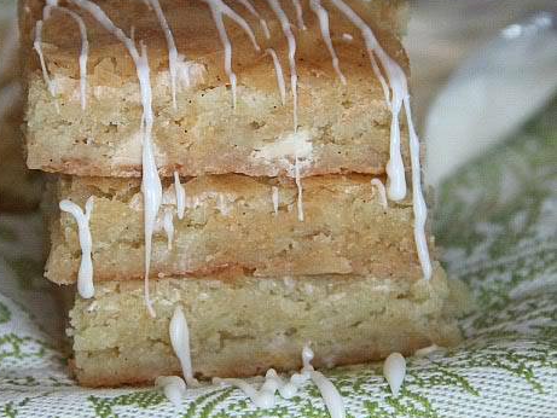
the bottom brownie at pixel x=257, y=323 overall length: 2.3 in
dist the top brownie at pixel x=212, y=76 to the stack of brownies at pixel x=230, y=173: 0.6 in
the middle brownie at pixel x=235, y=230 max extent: 2.1 in
